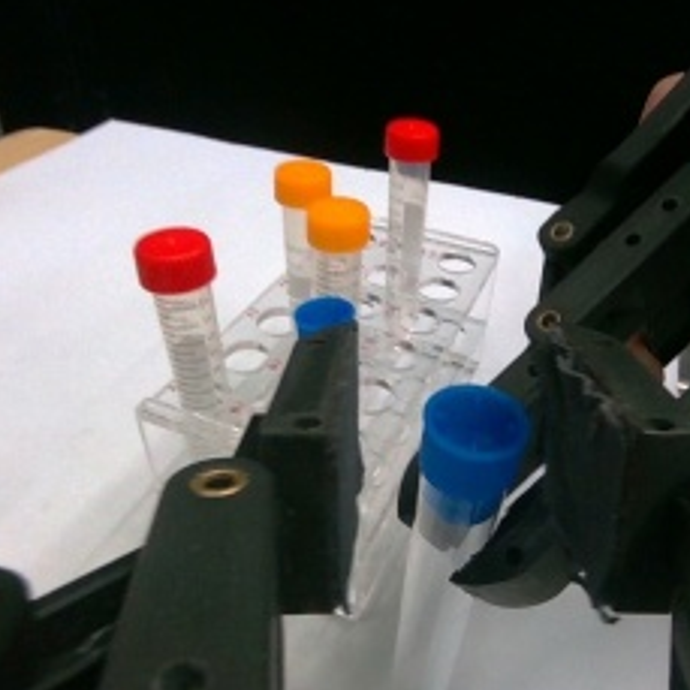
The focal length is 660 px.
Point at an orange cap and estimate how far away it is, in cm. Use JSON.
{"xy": [335, 212], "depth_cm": 21.1}
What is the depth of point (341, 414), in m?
0.08
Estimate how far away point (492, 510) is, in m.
0.10
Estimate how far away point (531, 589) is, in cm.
11.2
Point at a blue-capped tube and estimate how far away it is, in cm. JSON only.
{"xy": [474, 447], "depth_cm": 9.7}
